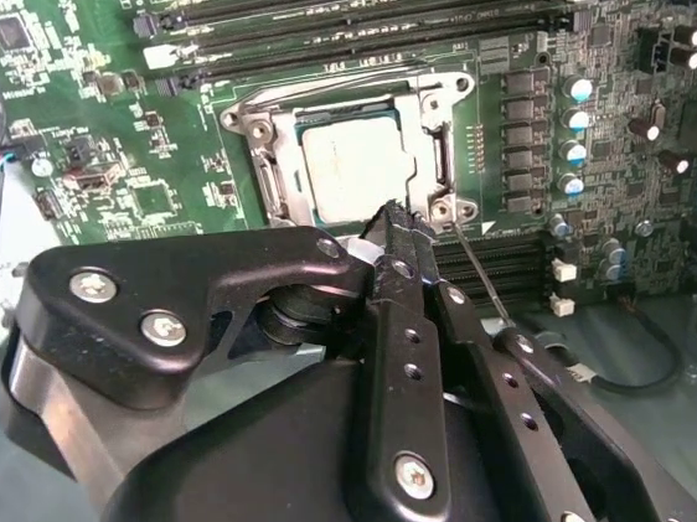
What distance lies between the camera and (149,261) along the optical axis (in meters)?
0.08

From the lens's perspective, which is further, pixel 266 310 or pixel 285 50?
pixel 285 50

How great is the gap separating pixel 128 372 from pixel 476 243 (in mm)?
187

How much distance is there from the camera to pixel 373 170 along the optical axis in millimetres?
204

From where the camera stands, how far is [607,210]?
22.0cm

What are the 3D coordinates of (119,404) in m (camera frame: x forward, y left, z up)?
(0.068, 0.032, -0.020)

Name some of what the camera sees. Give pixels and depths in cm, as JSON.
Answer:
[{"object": "cpu cover", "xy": [437, 154], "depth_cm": 20.3}, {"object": "motherboard", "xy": [156, 205], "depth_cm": 22.4}, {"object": "thin locking lever", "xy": [480, 272], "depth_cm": 22.9}]

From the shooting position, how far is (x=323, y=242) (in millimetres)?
113

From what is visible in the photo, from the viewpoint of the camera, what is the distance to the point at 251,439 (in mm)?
65

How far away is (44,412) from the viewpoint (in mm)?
72

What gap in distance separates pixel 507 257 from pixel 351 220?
7.7cm

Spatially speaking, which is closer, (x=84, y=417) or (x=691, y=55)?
(x=84, y=417)

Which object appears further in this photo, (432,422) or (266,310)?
(266,310)

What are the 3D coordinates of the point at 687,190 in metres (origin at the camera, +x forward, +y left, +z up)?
(0.213, -0.152, 0.032)

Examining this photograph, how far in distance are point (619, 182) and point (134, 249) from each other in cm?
20.5

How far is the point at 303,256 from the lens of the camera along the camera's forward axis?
4.10 inches

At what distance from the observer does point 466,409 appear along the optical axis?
0.09 meters

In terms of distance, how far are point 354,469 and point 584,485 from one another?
0.184 feet
